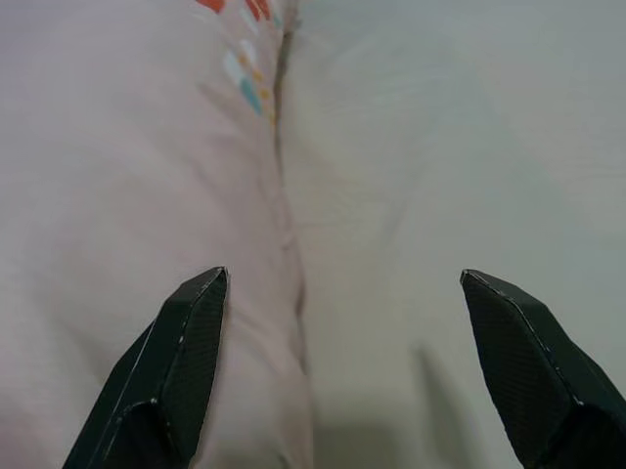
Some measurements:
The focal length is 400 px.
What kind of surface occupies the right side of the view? A plain, pale, off-white surface resembling a sheet
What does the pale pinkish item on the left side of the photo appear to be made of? Soft fabric
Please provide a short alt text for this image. Two dark gripper fingers extend over a pale surface beside a light pinkish fabric with a colorful printed pattern.
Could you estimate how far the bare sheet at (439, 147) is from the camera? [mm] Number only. 265
